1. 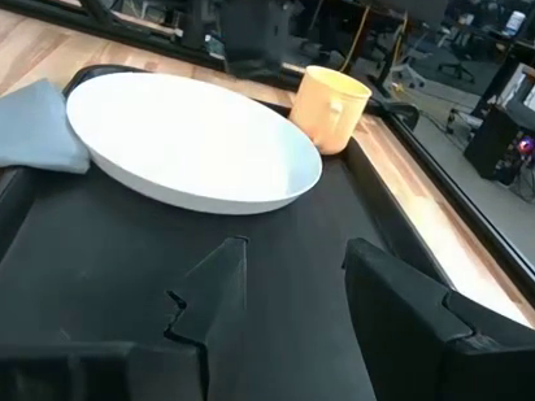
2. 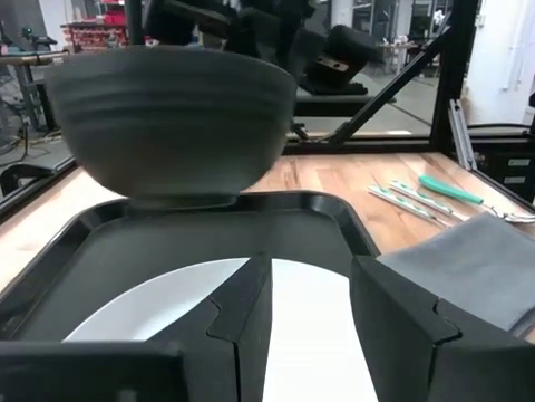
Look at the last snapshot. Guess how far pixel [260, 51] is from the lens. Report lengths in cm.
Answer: about 26.6 cm
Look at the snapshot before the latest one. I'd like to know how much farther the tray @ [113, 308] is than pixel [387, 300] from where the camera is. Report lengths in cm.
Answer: about 17.7 cm
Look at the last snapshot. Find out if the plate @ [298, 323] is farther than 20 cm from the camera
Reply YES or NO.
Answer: YES
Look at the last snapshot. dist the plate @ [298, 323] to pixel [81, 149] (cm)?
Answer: about 20.9 cm
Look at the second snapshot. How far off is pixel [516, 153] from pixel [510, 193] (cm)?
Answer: about 23.4 cm
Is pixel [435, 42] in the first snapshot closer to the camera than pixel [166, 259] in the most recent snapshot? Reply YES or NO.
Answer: NO
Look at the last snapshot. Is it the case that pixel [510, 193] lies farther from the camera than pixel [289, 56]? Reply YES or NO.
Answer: YES
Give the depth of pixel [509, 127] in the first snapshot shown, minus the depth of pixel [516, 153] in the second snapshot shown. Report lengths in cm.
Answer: 246.0 cm
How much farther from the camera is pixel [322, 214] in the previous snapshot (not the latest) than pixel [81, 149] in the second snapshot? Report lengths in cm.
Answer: 24.3 cm
